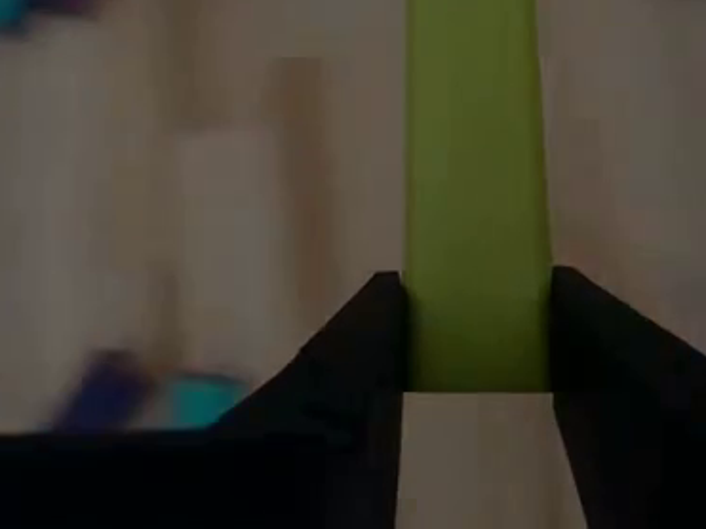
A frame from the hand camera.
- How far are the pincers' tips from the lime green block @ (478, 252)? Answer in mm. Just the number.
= 16
